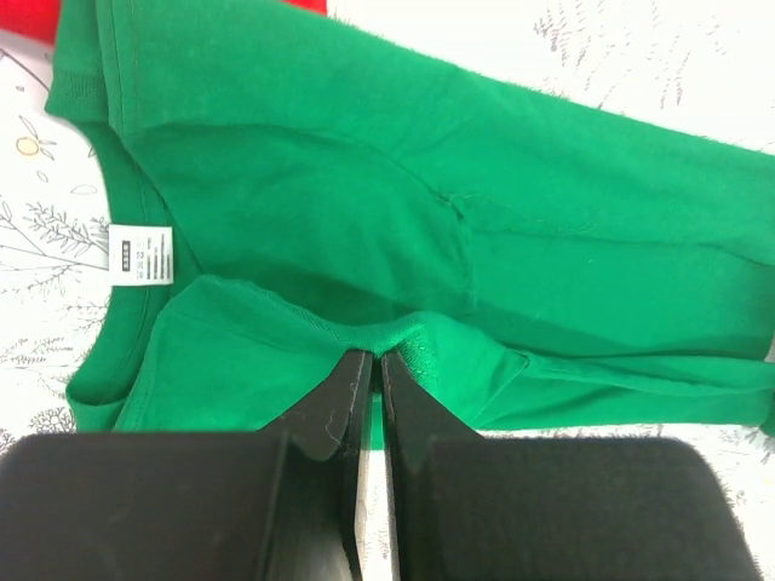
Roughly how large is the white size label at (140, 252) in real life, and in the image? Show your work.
True size: about 3.1 cm
Edges: (140, 226), (140, 285)
Size in pixels = 285 - 226 = 59 px
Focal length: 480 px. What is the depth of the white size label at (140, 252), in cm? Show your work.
Depth = focal length * true size / size in pixels = 480 * 3.1 / 59 = 25.2 cm
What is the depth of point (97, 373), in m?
0.25
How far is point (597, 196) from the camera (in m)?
0.35
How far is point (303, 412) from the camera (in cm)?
8.9
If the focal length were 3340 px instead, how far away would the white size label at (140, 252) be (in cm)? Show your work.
Depth = focal length * true size / size in pixels = 3340 * 3.1 / 59 = 175.5 cm
